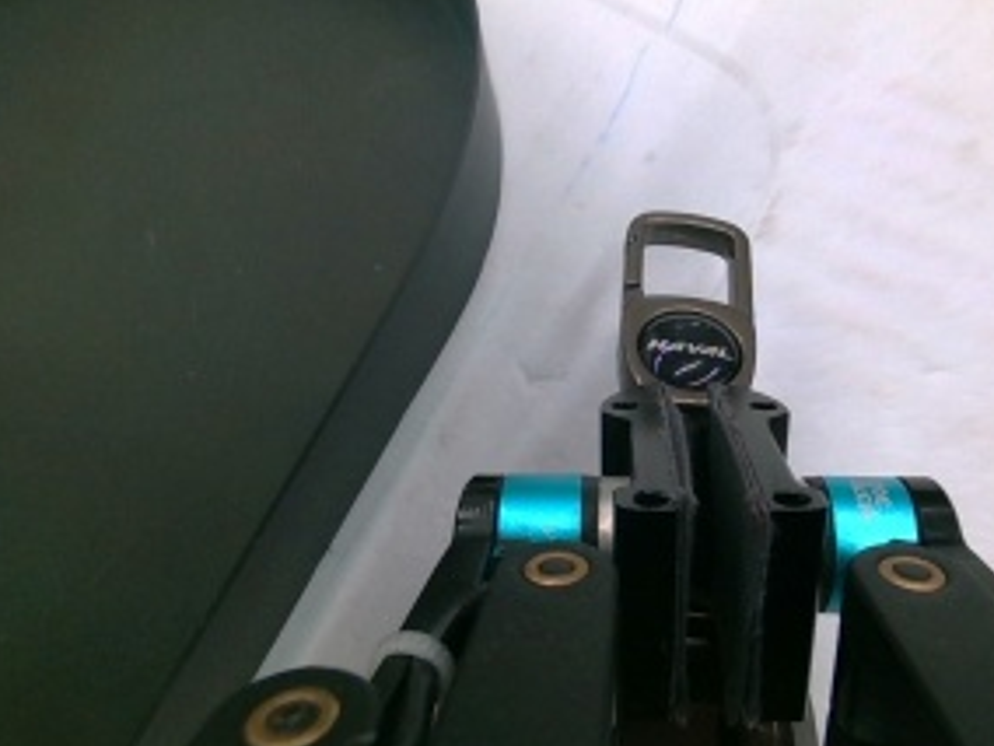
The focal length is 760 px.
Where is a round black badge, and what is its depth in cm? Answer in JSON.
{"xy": [687, 327], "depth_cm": 11.7}
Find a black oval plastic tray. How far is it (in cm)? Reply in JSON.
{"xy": [134, 344], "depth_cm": 14.4}
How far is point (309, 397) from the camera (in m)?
0.142
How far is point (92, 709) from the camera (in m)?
0.128
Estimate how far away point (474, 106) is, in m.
0.151
